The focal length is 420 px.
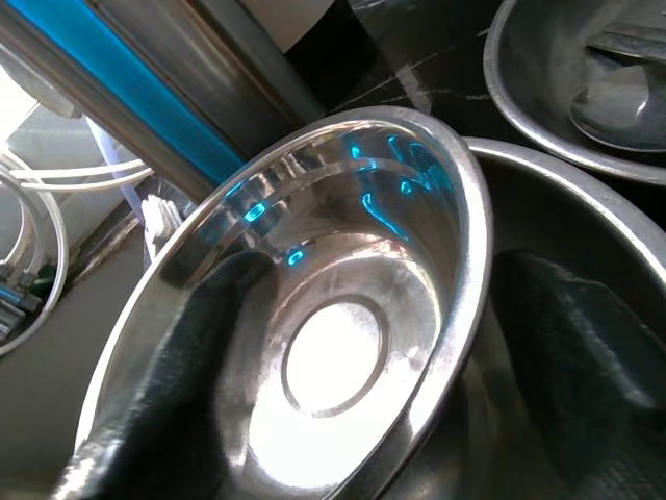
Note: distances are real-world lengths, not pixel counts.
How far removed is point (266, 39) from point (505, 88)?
14.4cm

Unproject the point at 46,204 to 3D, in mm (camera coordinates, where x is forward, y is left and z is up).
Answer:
(419, 288, 39)

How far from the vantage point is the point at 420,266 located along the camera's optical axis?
135 mm

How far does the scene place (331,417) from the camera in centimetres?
12.8

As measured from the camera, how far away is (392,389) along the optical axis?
12.1 centimetres

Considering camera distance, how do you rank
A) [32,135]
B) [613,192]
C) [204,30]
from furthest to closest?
[32,135] → [204,30] → [613,192]

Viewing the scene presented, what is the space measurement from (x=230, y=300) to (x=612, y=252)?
0.078 m

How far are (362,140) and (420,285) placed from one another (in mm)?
51

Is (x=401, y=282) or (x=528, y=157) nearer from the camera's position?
(x=528, y=157)

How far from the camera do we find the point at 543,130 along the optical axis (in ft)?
0.372

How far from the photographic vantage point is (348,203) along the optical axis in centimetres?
15.4

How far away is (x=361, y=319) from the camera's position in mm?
141

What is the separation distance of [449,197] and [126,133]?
18.9 cm

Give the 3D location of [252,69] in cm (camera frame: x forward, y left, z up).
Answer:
(21.9, 4.1, 9.2)

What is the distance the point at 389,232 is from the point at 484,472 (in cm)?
7.8

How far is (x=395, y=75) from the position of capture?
0.236 metres

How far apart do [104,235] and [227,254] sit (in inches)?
13.42

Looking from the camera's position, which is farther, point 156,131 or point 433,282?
point 156,131

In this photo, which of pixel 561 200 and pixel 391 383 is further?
pixel 391 383

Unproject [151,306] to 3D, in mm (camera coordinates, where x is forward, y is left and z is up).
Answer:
(162, 70, -25)

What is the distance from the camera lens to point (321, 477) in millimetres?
115

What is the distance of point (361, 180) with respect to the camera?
14.5 centimetres

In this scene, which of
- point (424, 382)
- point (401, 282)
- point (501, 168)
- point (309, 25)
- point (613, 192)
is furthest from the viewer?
point (309, 25)
